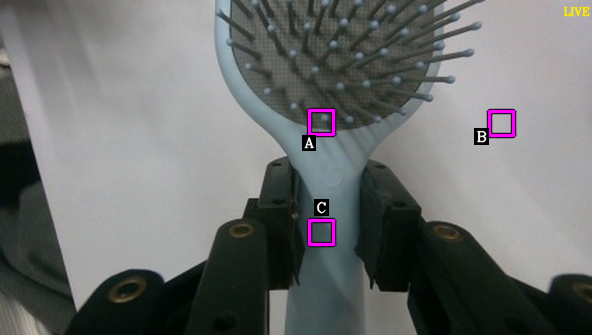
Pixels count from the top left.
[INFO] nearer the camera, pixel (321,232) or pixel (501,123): pixel (321,232)
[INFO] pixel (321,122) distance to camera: 3.0 inches
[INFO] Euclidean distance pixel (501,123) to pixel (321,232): 7.4 inches
